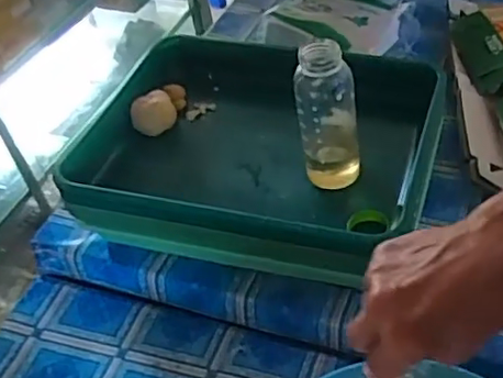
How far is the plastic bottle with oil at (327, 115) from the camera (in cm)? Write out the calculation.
Endpoints: (318, 40), (336, 190)
Real size ≈ 14.8 cm
Size in the image = sqrt((336 - 318)^2 + (190 - 40)^2) = 151 px
Focal length ≈ 640 px
Distance = focal length * real size / size in the image = 640 * 14.8 / 151 = 62.7 cm
